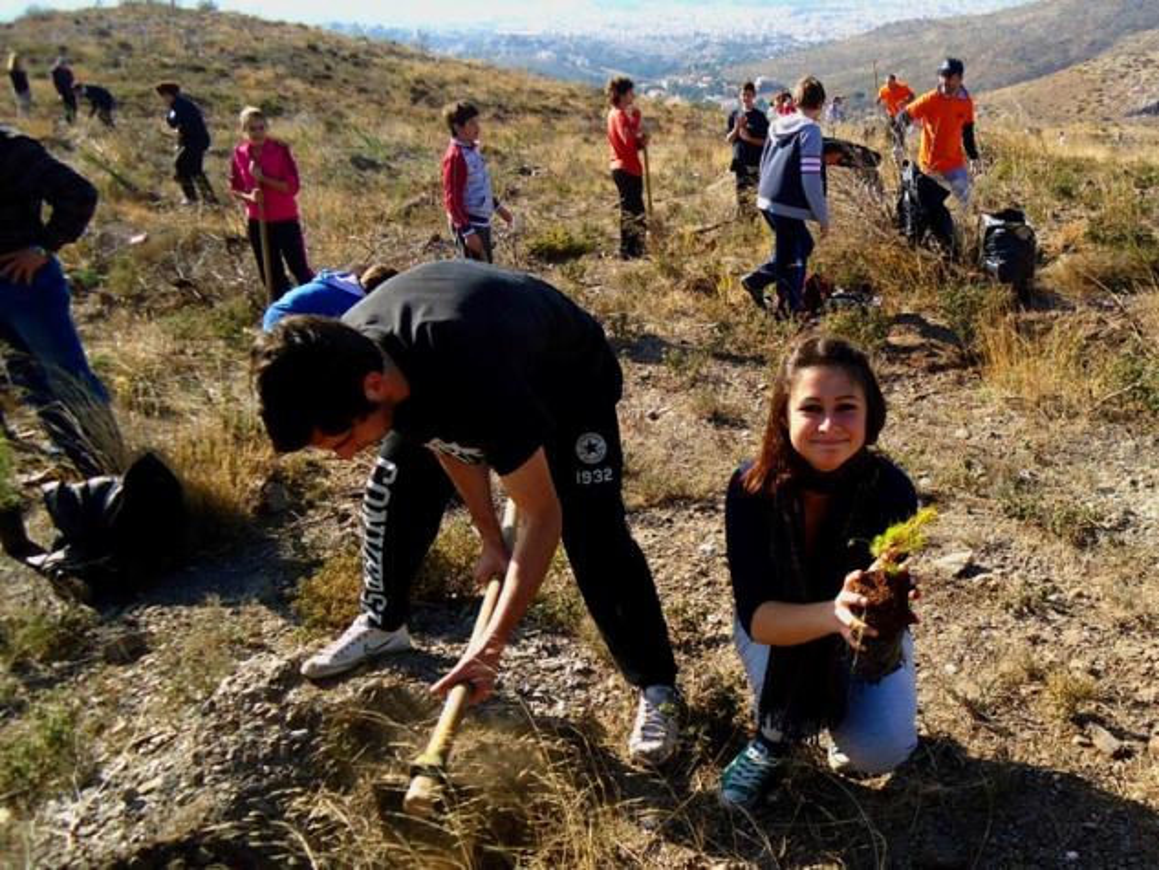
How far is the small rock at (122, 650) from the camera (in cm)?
301.8
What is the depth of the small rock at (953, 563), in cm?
335.5
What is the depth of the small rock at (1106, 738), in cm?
248.5
